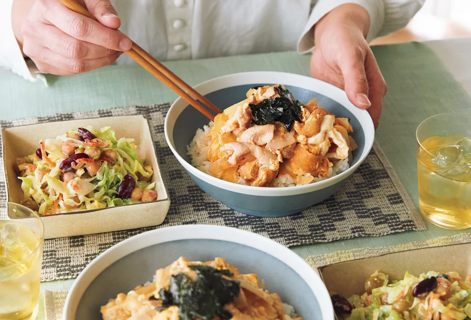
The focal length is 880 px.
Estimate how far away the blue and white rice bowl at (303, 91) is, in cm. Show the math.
Opposite edges: (165, 135), (375, 135)
Physical size: about 15.3 cm
Apparent size = 375 - 165 = 210 px
Distance from the camera = focal length * physical size / apparent size = 880 * 15.3 / 210 = 64.1 cm
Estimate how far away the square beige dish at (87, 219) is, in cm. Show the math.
Opposite edges: (6, 185), (159, 168)
Physical size: about 10.8 cm
Apparent size = sqrt((159 - 6)^2 + (185 - 168)^2) = 154 px
Distance from the camera = focal length * physical size / apparent size = 880 * 10.8 / 154 = 61.7 cm
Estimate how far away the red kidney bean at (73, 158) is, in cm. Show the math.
Opposite edges: (60, 170), (86, 153)
Physical size: about 2.1 cm
Apparent size = sqrt((86 - 60)^2 + (170 - 153)^2) = 31 px
Distance from the camera = focal length * physical size / apparent size = 880 * 2.1 / 31 = 59.6 cm
